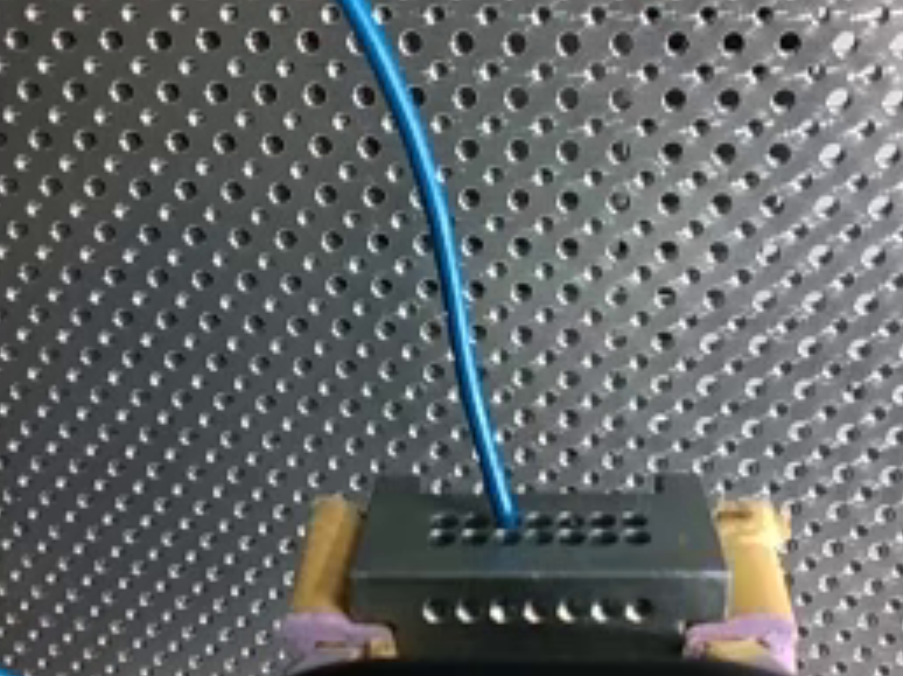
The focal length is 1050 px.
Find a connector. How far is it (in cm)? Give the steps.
Location: (537, 586)
Opposite edges: (351, 565), (726, 565)
Span in the image = 726 - 351 = 375 px
Physical span ≈ 4.0 cm
Depth = focal length · physical span / span in the image = 1050 · 4.0 / 375 = 11.2 cm
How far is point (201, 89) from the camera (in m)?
0.420
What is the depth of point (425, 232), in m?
0.436
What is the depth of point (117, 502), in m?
0.523
